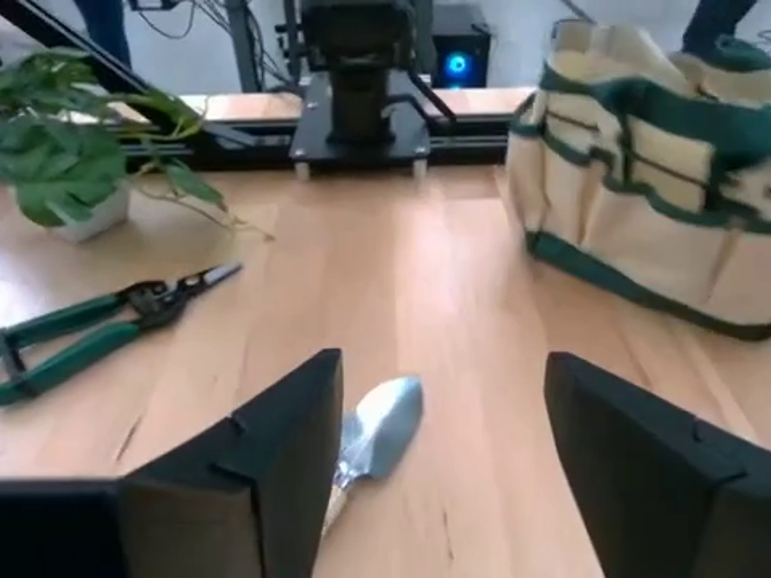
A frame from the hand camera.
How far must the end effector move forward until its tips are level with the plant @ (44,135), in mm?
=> Still 237 millimetres.
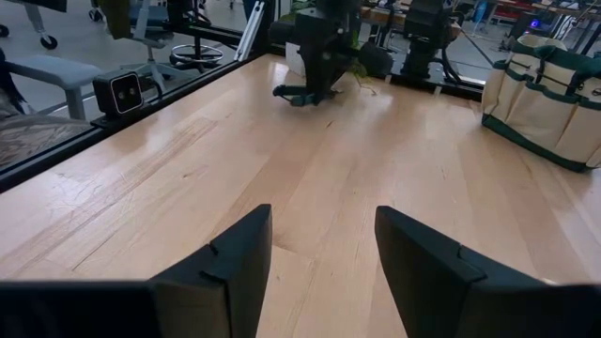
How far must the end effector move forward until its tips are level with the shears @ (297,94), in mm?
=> Still 402 millimetres.
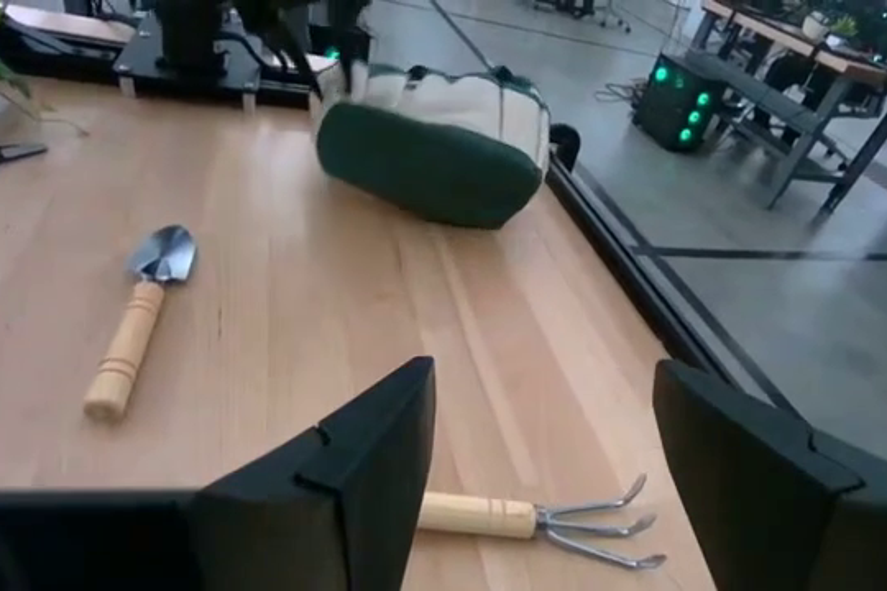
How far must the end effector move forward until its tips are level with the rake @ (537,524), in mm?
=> Still 116 millimetres.
